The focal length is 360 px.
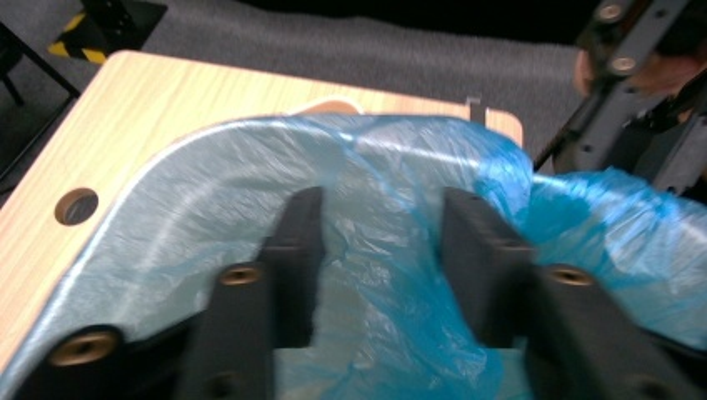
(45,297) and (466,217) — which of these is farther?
(45,297)

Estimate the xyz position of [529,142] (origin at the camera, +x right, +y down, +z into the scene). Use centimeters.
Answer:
(57.8, -19.0, 118.3)

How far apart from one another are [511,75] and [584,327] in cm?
143.6

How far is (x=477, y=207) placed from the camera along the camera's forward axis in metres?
0.09

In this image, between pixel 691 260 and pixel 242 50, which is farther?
pixel 242 50

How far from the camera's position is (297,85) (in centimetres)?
50.8

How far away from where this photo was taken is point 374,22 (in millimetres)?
1411

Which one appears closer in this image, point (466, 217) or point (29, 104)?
point (466, 217)

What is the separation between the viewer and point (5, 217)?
419 mm

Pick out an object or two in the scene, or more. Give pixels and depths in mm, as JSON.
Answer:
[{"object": "crinkly blue bag", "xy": [376, 275], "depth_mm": 138}]

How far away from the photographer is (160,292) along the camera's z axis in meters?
0.11

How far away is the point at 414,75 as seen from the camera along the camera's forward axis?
4.256 feet

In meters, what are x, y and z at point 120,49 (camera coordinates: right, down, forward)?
(-0.896, -0.583, 1.383)

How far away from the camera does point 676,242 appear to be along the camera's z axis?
0.10m

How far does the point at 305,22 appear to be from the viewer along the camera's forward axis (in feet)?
4.62

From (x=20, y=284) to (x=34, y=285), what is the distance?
1.5 cm

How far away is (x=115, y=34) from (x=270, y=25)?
618 mm

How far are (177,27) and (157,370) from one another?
1.66 meters
